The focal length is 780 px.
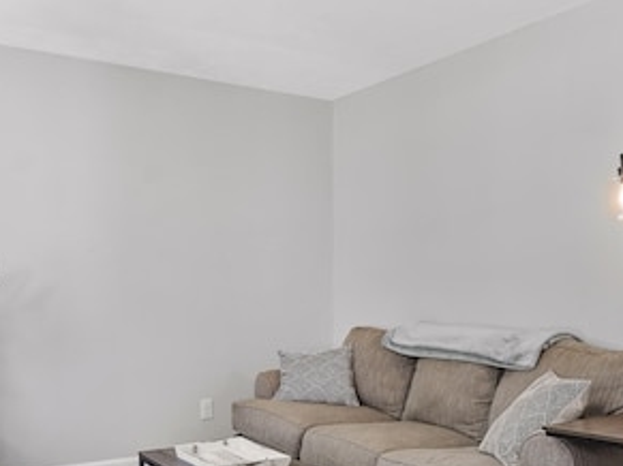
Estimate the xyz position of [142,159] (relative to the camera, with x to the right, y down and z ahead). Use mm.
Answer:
(-1060, -454, 4977)

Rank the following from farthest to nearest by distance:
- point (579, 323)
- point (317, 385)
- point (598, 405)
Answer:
point (317, 385) > point (579, 323) > point (598, 405)

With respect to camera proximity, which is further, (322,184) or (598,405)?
(322,184)

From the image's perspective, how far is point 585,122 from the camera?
3.79 metres

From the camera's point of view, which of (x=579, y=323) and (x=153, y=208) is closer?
(x=579, y=323)

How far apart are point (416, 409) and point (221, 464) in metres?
1.41

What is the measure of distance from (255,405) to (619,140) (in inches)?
93.0

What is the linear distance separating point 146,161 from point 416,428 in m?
2.43

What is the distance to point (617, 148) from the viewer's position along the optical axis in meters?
3.62

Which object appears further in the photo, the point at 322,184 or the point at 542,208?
the point at 322,184

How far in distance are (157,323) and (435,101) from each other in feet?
7.30

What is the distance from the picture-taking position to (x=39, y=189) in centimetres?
464

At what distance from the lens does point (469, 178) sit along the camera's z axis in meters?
4.45

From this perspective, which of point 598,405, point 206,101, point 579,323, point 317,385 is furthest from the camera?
point 206,101

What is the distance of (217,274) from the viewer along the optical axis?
5215 mm

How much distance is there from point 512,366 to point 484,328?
0.48 meters

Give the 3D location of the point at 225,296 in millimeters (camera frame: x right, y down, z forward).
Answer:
(-573, 433, 5232)

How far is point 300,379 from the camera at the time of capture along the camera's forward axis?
14.8 feet

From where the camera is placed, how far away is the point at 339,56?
476 centimetres

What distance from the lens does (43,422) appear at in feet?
14.8

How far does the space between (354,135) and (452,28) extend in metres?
1.44

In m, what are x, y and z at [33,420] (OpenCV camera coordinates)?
(-1.62, 1.10, 4.49)

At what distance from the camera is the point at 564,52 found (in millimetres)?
3930
